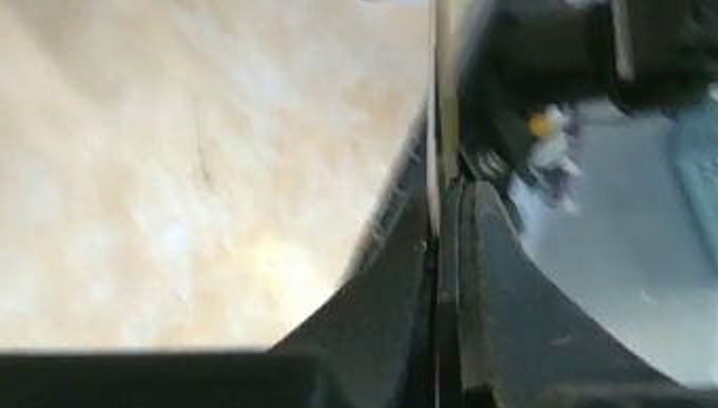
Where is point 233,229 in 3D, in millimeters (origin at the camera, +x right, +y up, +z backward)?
(-45, -8, -341)

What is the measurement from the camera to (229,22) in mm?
346

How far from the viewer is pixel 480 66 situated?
51.5 cm

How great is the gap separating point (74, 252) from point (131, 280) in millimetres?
23

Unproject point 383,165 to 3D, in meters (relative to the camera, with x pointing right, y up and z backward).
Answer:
(0.012, 0.018, -0.427)

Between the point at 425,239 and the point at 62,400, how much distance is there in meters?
0.089

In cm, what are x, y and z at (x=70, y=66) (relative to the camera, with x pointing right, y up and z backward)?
(-8.7, 4.3, -28.5)

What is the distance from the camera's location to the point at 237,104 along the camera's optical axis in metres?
0.348

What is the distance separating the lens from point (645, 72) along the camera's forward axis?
1.535ft

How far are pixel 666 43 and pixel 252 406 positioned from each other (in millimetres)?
456

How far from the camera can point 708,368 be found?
860 mm

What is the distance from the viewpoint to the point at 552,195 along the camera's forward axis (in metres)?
0.573

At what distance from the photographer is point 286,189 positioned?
0.367m

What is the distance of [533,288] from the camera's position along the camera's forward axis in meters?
0.105

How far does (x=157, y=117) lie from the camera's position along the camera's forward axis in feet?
1.030

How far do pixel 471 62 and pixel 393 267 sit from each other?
1.365 feet

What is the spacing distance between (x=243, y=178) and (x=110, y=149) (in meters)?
0.063
